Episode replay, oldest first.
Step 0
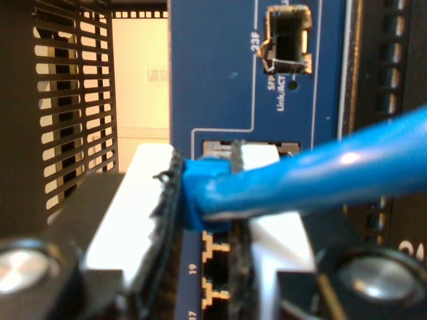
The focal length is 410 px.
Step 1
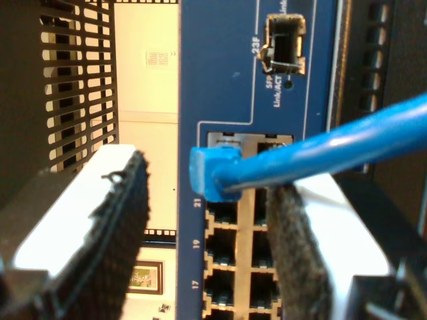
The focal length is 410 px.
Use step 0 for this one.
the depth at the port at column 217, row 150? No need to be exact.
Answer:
11 centimetres
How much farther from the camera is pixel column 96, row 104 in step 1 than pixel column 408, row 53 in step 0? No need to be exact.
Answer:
36 centimetres
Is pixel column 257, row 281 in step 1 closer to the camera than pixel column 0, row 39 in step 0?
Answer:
yes
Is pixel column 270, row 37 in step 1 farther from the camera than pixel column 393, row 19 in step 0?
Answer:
yes
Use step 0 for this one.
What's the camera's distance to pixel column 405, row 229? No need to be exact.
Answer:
10 centimetres
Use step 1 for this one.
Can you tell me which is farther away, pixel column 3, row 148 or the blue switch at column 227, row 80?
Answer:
pixel column 3, row 148
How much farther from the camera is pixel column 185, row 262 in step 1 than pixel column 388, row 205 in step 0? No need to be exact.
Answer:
3 centimetres
